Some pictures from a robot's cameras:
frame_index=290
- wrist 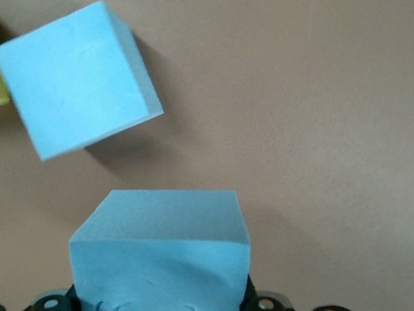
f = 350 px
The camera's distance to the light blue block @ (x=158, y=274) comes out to 12 cm.
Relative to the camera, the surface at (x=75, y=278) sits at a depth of 12 cm.
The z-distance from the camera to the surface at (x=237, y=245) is 11 cm.
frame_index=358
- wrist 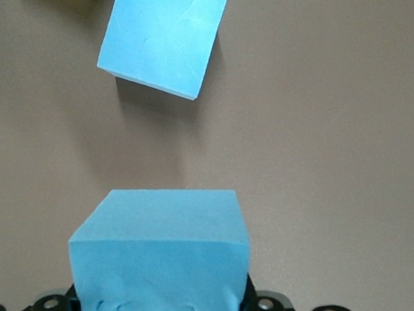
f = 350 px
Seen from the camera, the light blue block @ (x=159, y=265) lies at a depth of 11 cm.
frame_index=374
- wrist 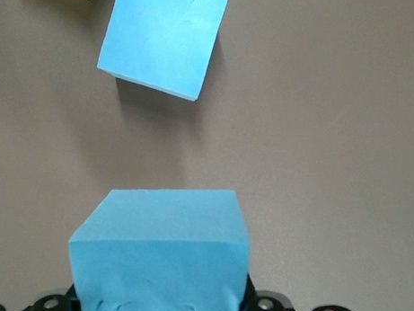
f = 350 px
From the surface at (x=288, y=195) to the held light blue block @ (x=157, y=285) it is 18 cm.
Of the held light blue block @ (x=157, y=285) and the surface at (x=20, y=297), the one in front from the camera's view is the held light blue block @ (x=157, y=285).
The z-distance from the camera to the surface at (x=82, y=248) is 11 cm.
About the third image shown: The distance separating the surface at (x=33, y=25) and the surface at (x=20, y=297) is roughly 21 cm.
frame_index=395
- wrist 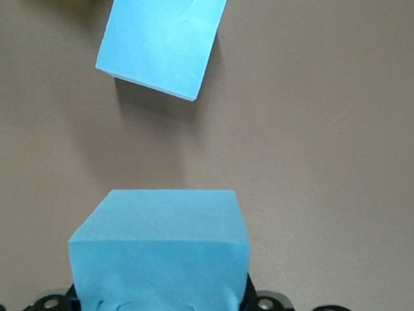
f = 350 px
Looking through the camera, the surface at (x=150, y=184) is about 26 cm away.
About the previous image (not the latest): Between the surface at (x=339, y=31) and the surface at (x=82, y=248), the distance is 24 cm.
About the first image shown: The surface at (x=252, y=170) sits 23 cm from the camera.
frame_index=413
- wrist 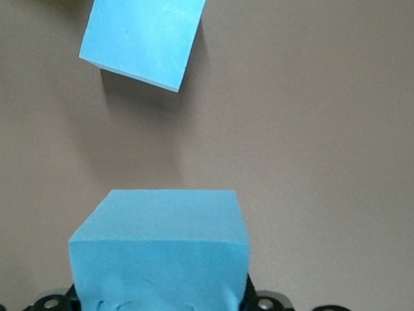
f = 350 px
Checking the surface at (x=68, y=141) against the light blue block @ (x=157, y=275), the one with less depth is the light blue block @ (x=157, y=275).
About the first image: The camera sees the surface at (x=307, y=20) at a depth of 22 cm.
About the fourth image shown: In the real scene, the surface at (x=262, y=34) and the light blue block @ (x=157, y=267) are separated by 20 cm, point to point.
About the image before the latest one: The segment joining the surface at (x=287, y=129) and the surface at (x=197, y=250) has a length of 18 cm.
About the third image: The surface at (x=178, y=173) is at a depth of 27 cm.
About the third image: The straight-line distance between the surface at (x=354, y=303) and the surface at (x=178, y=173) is 18 cm.
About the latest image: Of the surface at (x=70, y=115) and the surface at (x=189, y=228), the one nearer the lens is the surface at (x=189, y=228).
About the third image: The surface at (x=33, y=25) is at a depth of 24 cm.
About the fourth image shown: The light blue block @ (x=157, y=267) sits 11 cm from the camera.
